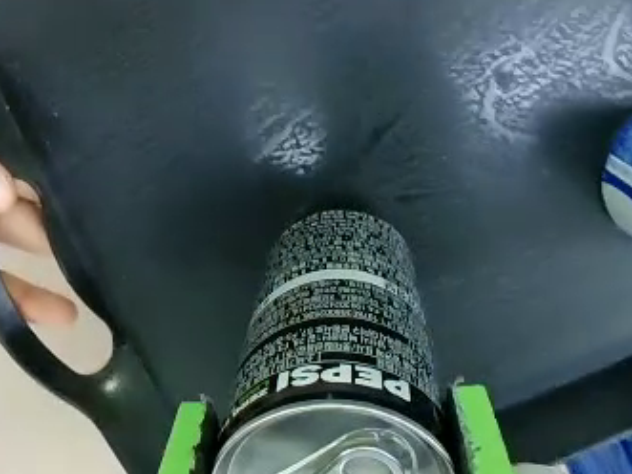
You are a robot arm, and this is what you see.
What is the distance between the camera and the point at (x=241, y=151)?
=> about 27.7 cm
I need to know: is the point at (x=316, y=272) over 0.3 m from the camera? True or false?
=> false
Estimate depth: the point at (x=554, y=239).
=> about 28.2 cm
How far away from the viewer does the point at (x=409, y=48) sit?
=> about 26.0 cm
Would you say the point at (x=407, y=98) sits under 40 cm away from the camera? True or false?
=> true
